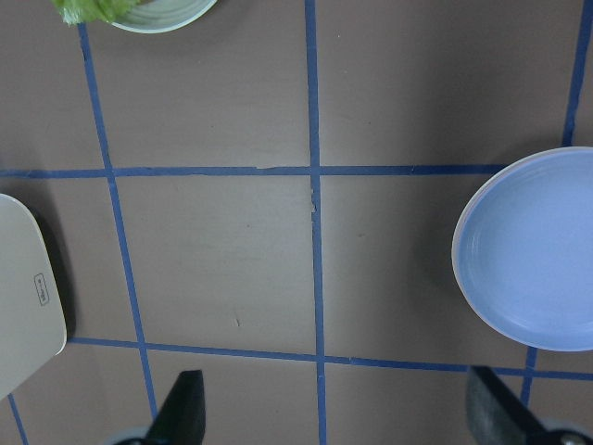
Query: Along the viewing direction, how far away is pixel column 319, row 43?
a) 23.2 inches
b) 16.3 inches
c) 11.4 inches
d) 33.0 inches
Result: b
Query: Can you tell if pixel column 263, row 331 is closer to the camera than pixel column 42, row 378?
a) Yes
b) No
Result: a
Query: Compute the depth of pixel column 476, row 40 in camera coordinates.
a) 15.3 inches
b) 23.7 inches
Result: a
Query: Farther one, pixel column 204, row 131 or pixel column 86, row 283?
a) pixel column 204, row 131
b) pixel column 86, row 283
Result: b
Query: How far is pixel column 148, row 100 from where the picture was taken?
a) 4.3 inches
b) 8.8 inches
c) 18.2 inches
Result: c
